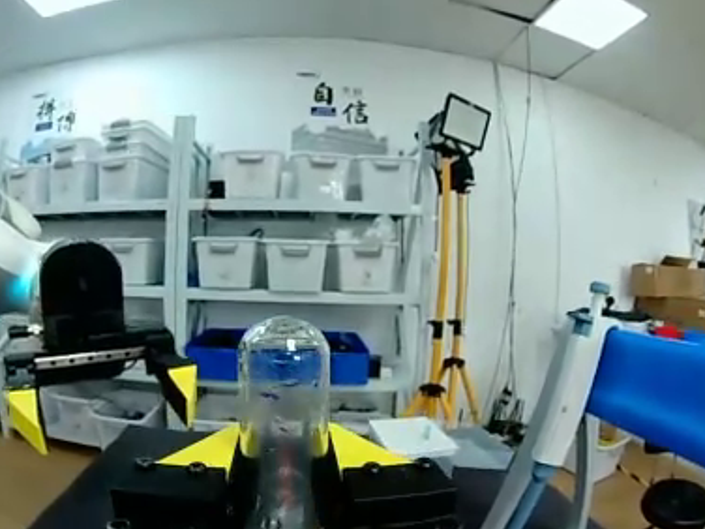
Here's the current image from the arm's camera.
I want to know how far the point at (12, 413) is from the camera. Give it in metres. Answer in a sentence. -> The distance between the lens and the point at (12, 413) is 0.148 m.
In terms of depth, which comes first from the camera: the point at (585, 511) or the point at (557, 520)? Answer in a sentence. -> Comparing the point at (585, 511) with the point at (557, 520), the nearer to the camera is the point at (585, 511).
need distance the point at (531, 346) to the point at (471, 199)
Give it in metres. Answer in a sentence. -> The real-world distance between the point at (531, 346) and the point at (471, 199) is approximately 1.098 m.
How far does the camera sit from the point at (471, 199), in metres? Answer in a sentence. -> Seen from the camera, the point at (471, 199) lies at a depth of 2.500 m.
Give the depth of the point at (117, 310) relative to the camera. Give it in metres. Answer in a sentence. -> The distance from the camera to the point at (117, 310) is 0.265 m.
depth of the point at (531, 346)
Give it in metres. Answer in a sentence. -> The photo places the point at (531, 346) at a depth of 2.568 m.
